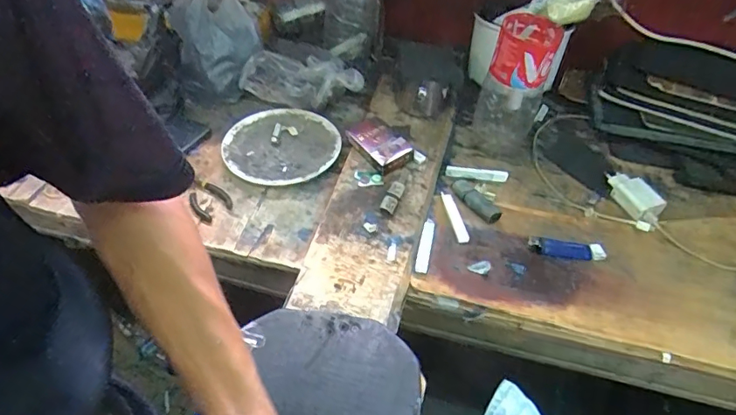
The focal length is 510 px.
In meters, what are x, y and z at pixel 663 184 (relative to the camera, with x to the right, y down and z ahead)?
(0.452, -0.035, 0.787)

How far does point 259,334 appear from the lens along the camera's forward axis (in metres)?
0.530

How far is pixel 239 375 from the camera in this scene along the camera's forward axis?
0.399 m

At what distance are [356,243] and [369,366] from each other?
0.556 ft

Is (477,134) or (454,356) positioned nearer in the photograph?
(477,134)

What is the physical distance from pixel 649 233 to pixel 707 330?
149mm

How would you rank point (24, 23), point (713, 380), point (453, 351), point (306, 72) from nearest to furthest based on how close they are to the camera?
point (24, 23) < point (713, 380) < point (306, 72) < point (453, 351)

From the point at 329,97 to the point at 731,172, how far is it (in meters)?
0.605

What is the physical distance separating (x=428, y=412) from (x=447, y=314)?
26.15 inches

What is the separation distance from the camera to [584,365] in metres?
0.645

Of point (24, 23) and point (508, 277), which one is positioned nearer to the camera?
point (24, 23)

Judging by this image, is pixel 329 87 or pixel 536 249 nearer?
pixel 536 249

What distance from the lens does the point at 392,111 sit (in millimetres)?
822

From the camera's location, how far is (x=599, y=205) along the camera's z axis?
28.87 inches

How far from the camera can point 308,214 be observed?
69.0cm

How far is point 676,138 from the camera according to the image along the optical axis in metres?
0.779

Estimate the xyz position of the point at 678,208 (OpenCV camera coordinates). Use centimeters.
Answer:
(44.6, 0.2, 73.8)

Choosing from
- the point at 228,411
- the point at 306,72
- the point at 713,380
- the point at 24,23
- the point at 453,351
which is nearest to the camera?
the point at 24,23

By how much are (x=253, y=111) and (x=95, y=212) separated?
455mm

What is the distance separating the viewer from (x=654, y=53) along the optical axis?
2.834 ft

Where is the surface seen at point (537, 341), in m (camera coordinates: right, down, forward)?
(0.208, 0.164, 0.633)

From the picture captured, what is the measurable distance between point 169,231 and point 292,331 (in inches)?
7.50

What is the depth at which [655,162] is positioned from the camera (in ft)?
2.588
